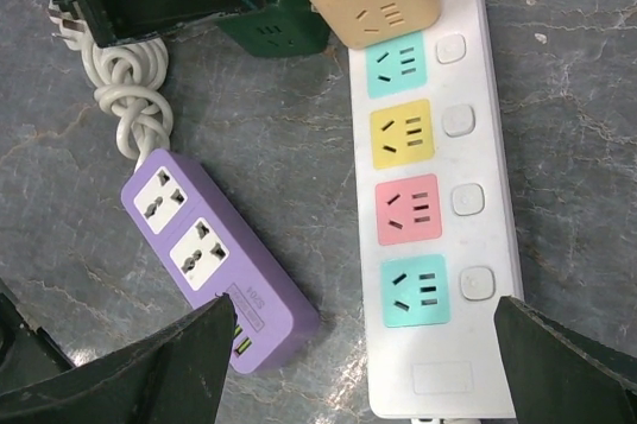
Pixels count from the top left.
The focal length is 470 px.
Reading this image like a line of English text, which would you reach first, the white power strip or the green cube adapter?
the green cube adapter
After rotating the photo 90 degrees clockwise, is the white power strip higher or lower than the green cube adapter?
lower
